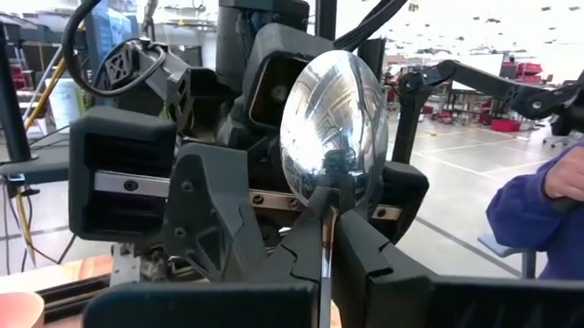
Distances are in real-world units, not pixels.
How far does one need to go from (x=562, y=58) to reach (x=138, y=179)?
5.814 metres

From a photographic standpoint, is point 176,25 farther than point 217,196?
Yes

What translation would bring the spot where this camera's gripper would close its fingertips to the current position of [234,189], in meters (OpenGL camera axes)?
(-0.036, 0.009, -0.017)

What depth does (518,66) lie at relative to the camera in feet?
14.254

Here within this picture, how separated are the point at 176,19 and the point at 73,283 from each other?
3.663 metres

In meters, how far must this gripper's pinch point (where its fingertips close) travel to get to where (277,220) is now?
0.067

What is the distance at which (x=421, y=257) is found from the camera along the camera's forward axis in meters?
2.096

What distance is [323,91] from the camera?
111 mm

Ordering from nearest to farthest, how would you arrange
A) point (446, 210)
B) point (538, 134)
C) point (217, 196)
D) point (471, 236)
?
point (217, 196), point (471, 236), point (446, 210), point (538, 134)

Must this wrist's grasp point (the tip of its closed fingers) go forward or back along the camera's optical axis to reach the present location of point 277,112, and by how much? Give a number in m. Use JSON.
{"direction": "forward", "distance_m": 0.052}

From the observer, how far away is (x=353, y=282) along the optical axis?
68 mm

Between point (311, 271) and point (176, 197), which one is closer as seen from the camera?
point (311, 271)

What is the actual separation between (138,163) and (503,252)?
3.157 feet

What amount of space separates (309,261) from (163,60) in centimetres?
36.7

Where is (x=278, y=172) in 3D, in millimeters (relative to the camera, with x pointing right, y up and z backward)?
(-9, -3, -166)

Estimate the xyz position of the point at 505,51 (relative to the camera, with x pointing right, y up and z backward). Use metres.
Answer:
(3.135, 1.712, -4.333)

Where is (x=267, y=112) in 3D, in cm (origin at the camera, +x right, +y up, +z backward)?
(-1.4, 2.9, -16.0)

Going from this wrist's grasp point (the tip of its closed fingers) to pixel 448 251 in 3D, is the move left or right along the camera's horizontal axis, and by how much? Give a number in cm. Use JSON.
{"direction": "right", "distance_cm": 112.8}

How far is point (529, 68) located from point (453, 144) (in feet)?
4.936

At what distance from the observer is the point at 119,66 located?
402 mm

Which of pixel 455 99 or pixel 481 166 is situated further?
pixel 455 99

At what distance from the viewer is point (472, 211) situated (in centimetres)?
277.2

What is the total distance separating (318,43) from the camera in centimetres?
17.0

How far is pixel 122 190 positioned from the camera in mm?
138

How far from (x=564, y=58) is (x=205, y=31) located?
194.69 inches

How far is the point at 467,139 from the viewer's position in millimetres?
5300

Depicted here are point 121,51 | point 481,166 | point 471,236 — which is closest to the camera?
point 121,51
